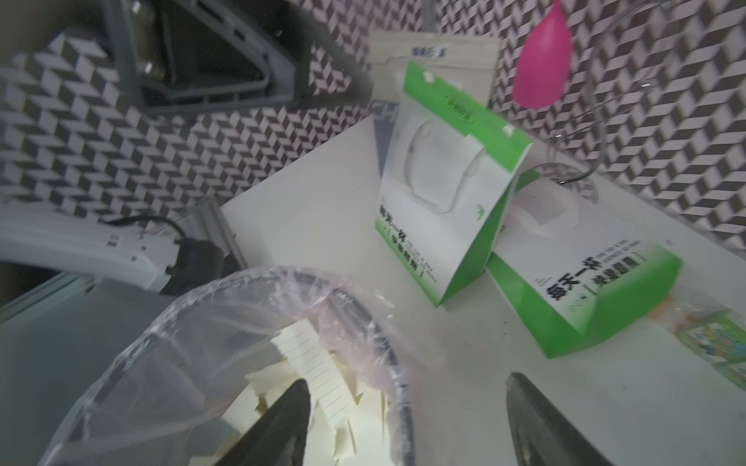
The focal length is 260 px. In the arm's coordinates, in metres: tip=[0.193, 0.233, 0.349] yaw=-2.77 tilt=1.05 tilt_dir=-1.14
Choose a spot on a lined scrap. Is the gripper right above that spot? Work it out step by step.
Lined scrap: at (319, 363)
Going straight down, the gripper lands at: (412, 417)
Gap right in the picture ~ -0.093 m
Gap up in the picture ~ 0.039 m
Picture right, in the arm's axes = (cos(yaw), sin(yaw)) = (cos(-2.77), sin(-2.77)) = (-0.932, -0.363)
Picture up, in the arm's axes = (-sin(yaw), cos(yaw)) = (0.363, -0.932)
Move = gap right * picture right + gap up * picture up = -0.093 * (-0.932, -0.363) + 0.039 * (0.363, -0.932) = (0.101, -0.003) m
New position = tip + move = (0.193, 0.233) + (0.101, -0.003) = (0.294, 0.230) m
Distance to move = sqrt(0.101**2 + (-0.003)**2) = 0.101 m
Lined up (within 0.02 m)? 0.101 >= 0.02, so no
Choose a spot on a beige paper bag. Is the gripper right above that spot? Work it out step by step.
Beige paper bag: at (431, 52)
Going straight down, the gripper lands at: (412, 417)
Gap right in the picture ~ 0.045 m
Gap up in the picture ~ 0.386 m
Picture right, in the arm's axes = (cos(yaw), sin(yaw)) = (cos(-2.77), sin(-2.77)) = (-0.932, -0.363)
Picture up, in the arm's axes = (-sin(yaw), cos(yaw)) = (0.363, -0.932)
Move = gap right * picture right + gap up * picture up = 0.045 * (-0.932, -0.363) + 0.386 * (0.363, -0.932) = (0.098, -0.376) m
New position = tip + move = (0.193, 0.233) + (0.098, -0.376) = (0.291, -0.143) m
Distance to move = sqrt(0.098**2 + (-0.376)**2) = 0.389 m
Lined up (within 0.02 m)? 0.389 >= 0.02, so no
